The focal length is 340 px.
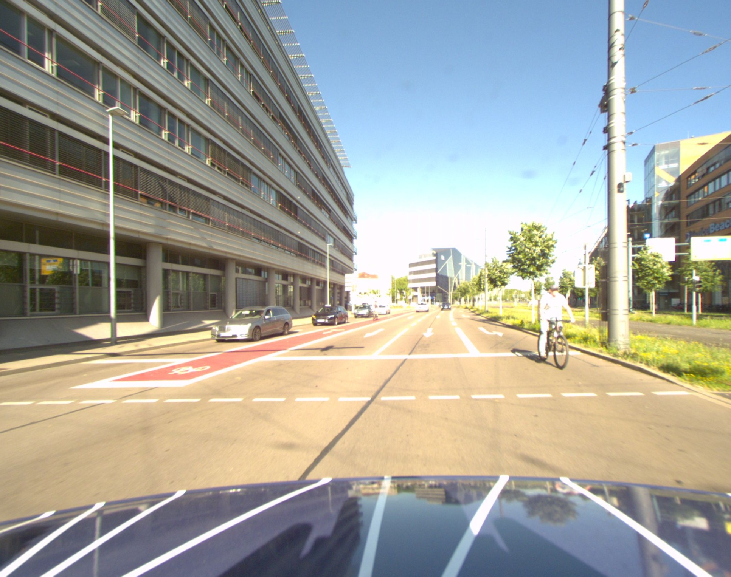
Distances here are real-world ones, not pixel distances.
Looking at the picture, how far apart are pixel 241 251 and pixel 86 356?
11960 millimetres

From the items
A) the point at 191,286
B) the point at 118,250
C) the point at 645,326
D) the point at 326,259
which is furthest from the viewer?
the point at 326,259

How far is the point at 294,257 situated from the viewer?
104 ft

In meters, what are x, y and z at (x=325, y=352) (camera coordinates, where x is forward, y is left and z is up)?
(11.68, 1.33, -2.18)

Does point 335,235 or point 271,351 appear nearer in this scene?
point 271,351

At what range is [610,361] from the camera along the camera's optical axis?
26.5 ft

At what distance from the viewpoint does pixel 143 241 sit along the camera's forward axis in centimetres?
1542

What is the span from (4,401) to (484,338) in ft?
46.8

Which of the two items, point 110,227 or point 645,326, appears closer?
point 110,227

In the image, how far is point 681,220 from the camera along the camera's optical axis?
56.5m

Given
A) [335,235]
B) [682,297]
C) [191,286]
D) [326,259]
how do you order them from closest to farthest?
[191,286] → [326,259] → [335,235] → [682,297]

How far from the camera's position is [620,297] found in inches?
342

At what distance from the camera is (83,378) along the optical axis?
859 centimetres

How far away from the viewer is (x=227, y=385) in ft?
24.1

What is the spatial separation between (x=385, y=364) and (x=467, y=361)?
7.45 feet

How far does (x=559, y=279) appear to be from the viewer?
4971cm

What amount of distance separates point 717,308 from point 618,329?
51.7 metres

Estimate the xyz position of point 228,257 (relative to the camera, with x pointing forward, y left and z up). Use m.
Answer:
(21.28, 8.07, 1.80)

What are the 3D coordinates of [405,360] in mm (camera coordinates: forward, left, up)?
(9779, -1197, -2084)

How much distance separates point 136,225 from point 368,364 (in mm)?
12034

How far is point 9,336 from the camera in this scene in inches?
450

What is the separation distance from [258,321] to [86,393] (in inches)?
329
